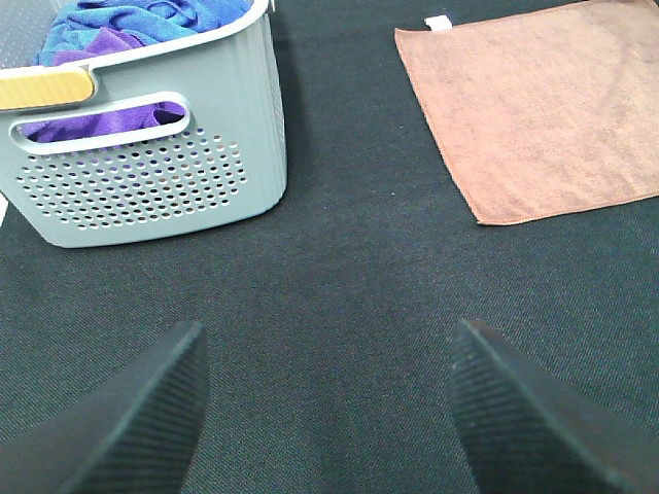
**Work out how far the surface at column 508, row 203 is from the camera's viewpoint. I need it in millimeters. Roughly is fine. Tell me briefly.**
470 mm or so.

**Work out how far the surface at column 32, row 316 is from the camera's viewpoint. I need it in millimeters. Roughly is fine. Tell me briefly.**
427 mm or so.

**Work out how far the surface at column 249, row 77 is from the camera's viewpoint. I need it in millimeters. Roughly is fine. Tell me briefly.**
360 mm or so.

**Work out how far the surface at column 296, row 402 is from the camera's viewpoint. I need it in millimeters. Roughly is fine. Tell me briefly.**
365 mm or so.

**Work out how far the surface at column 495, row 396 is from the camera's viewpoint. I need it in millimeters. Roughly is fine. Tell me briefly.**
96 mm or so.

